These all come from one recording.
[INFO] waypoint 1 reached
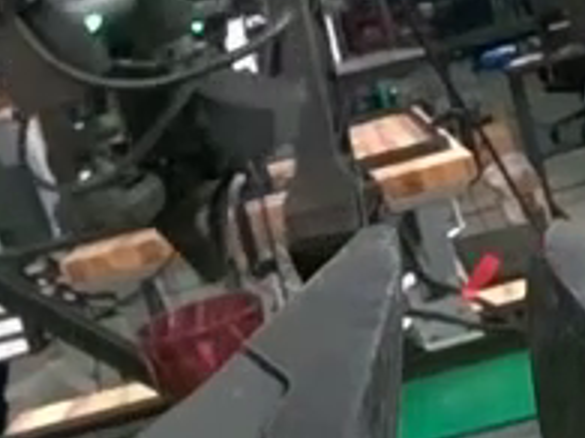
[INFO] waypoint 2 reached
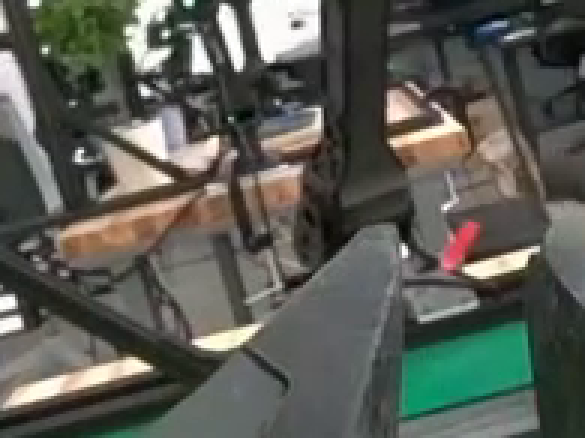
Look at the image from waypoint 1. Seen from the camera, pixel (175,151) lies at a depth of 56.5 cm.
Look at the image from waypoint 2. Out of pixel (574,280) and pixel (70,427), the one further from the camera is pixel (70,427).
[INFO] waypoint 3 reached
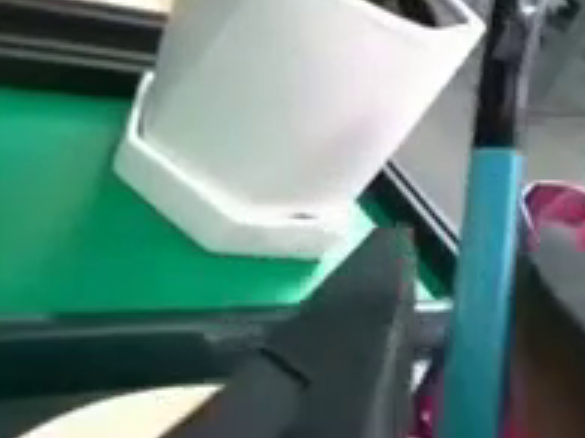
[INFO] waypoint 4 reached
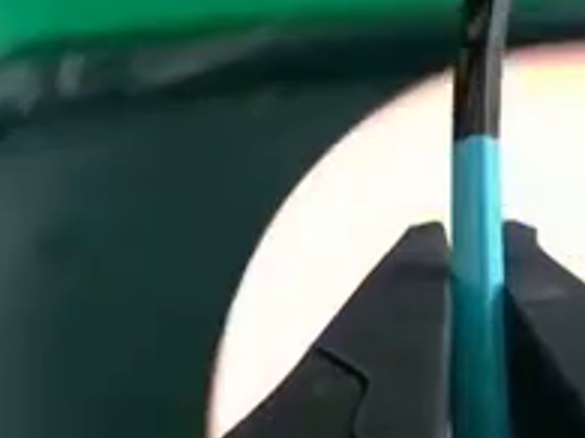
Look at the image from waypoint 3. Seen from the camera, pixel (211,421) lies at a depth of 6.8 cm.
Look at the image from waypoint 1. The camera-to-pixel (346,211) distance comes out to 74.0 cm.
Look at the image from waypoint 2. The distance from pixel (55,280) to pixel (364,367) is 80.6 cm.
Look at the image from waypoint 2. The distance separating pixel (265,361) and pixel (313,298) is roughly 1.1 cm.
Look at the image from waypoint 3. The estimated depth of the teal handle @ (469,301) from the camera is 9.4 cm.
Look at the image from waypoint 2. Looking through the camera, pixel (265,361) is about 7.7 cm away.
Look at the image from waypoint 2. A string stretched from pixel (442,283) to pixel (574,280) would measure 73.4 cm.
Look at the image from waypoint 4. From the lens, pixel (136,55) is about 35.0 cm away.
